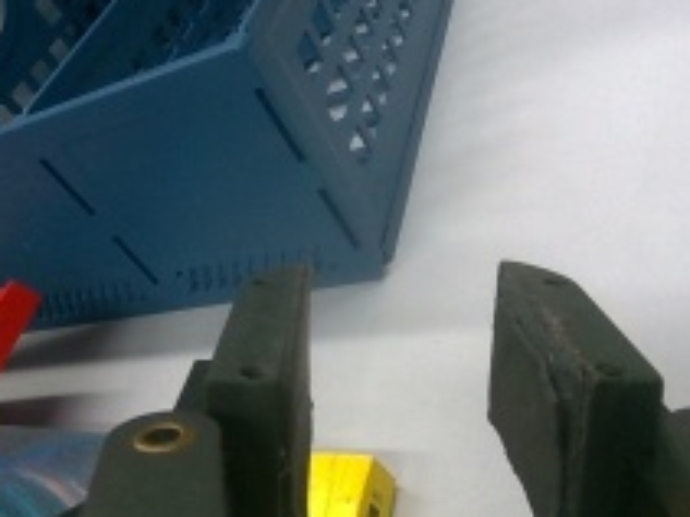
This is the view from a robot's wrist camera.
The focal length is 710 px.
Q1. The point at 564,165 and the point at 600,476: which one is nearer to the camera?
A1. Between the point at 564,165 and the point at 600,476, the one closer to the camera is the point at 600,476.

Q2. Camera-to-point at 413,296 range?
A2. From the viewpoint of this photo, the point at 413,296 is 21.9 cm away.

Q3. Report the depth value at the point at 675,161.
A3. Measured from the camera, the point at 675,161 is 20.8 cm away.

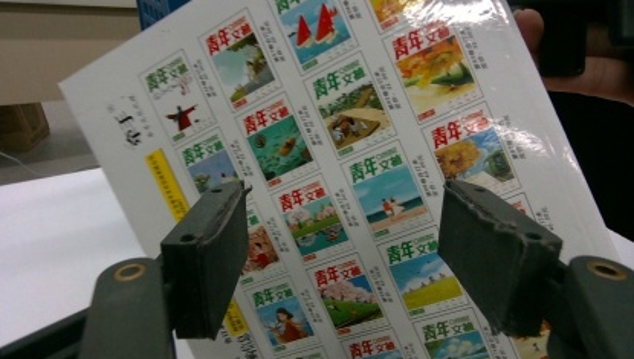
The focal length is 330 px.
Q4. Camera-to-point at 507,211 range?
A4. From the viewpoint of this photo, the point at 507,211 is 8.1 cm away.

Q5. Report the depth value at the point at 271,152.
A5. Measured from the camera, the point at 271,152 is 17.7 cm away.

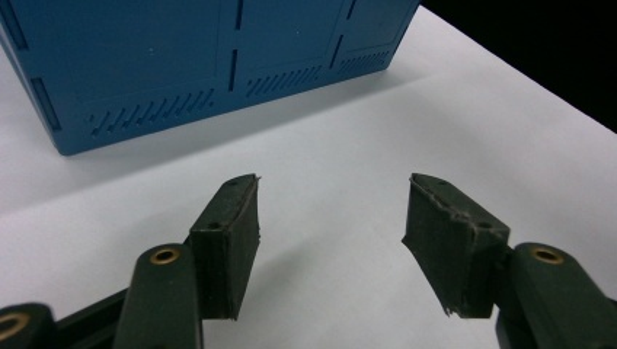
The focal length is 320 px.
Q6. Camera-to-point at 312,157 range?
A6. From the viewpoint of this photo, the point at 312,157 is 18.5 cm away.

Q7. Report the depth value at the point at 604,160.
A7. Measured from the camera, the point at 604,160 is 28.7 cm away.

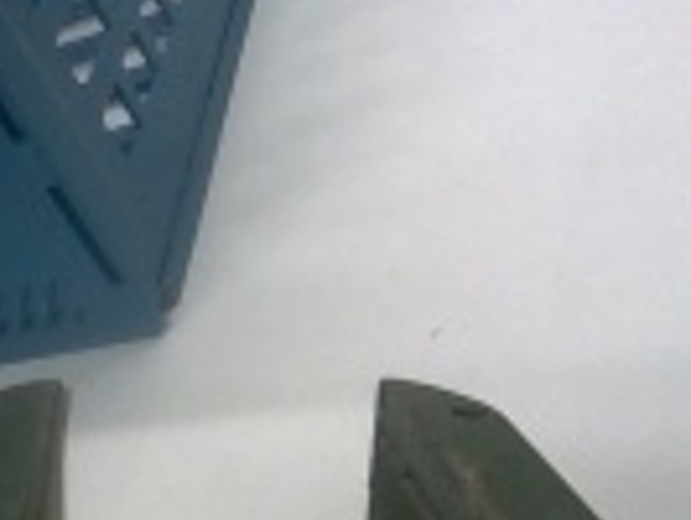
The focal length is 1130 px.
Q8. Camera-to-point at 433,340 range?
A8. From the viewpoint of this photo, the point at 433,340 is 19.6 cm away.

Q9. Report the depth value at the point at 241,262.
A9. Measured from the camera, the point at 241,262 is 22.8 cm away.

